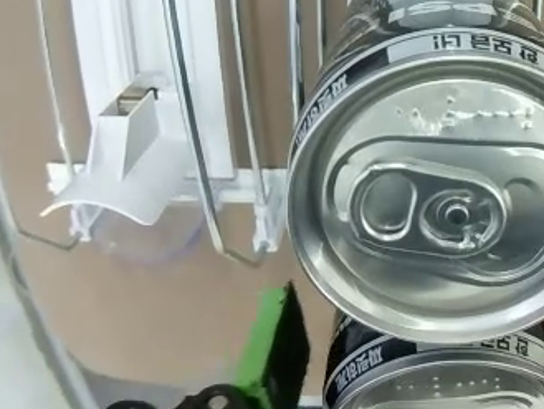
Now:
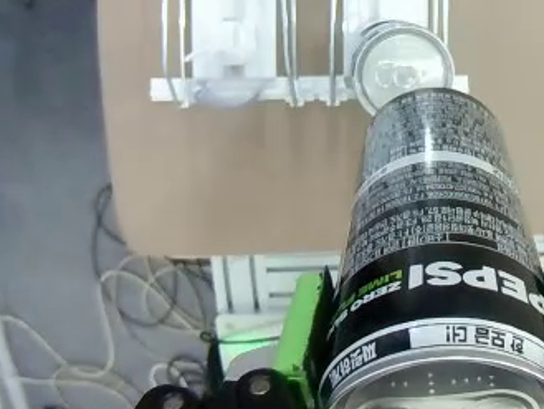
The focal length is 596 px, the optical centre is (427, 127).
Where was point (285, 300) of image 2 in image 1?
hidden
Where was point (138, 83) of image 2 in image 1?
[31, 168]
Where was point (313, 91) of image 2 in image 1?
hidden
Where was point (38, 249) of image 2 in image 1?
hidden
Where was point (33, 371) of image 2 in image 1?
hidden
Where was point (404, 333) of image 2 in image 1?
moved
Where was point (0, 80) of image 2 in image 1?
out of view
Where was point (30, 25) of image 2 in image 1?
out of view
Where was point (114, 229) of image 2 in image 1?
hidden
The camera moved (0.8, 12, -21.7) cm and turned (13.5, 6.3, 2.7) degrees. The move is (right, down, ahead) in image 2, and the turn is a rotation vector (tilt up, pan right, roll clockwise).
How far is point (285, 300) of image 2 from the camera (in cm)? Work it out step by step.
Same point in image 1: hidden, so can't triangulate
Depth by eye ≈ 62.1 cm
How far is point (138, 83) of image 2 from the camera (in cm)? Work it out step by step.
Same point in image 1: (31, 168)
Lens distortion: too large to triangulate
Depth by eye ≈ 43.4 cm
